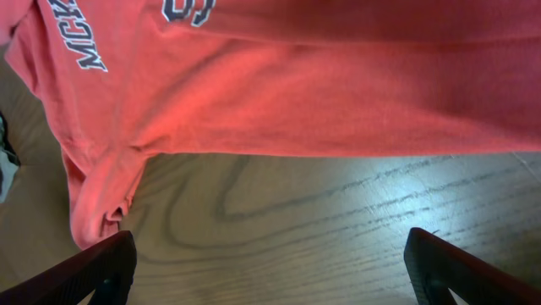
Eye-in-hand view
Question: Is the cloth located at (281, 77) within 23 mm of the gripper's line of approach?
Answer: No

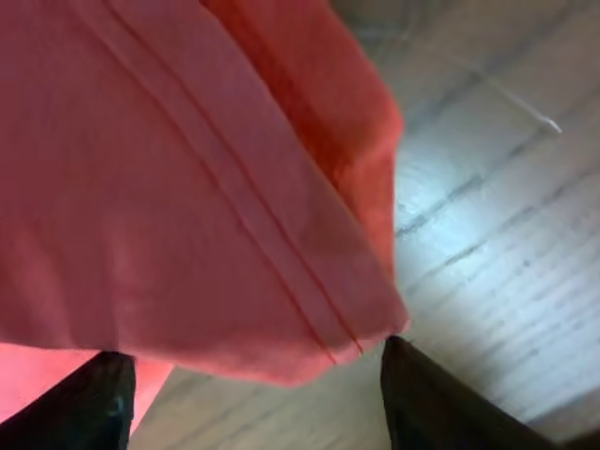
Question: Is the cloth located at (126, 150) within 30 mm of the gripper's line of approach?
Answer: No

